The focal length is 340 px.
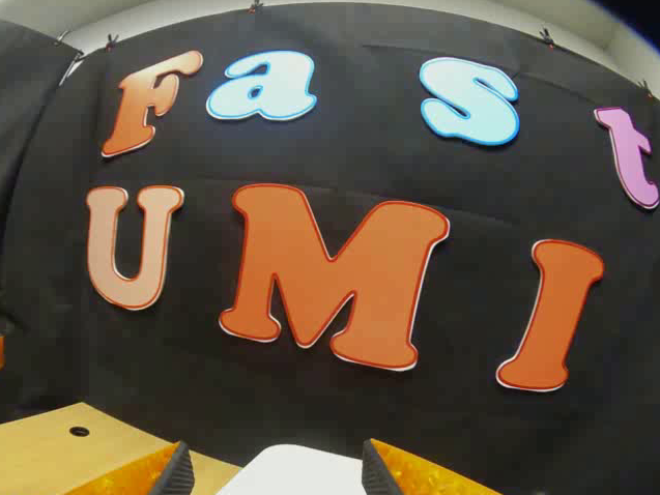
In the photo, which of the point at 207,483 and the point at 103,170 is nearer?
the point at 207,483

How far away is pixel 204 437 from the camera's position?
55.6 cm

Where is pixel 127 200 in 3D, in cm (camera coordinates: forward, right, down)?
(62.9, -43.3, -13.7)

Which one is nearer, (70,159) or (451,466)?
(451,466)

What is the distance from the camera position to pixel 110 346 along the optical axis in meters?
0.612

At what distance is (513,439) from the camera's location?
18.01 inches

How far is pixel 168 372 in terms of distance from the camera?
1.903 feet

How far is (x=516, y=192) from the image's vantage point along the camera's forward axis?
50.4 centimetres

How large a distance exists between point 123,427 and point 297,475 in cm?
59.9

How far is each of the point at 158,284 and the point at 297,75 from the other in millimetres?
560

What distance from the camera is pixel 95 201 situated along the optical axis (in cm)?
64.6

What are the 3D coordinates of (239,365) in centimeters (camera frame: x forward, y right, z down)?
(55.5, -16.3, 24.3)

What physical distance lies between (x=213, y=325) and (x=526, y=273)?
57.0 cm

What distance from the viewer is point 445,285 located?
0.509 meters

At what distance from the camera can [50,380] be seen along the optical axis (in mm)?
561

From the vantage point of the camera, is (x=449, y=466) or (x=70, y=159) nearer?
(x=449, y=466)

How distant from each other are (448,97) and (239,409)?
0.779 meters

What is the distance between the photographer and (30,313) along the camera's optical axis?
0.562 metres

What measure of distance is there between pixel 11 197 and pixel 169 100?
1.632 ft

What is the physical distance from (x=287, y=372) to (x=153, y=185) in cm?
50.6

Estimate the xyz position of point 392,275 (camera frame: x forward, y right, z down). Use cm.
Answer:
(52.2, 10.0, 4.9)
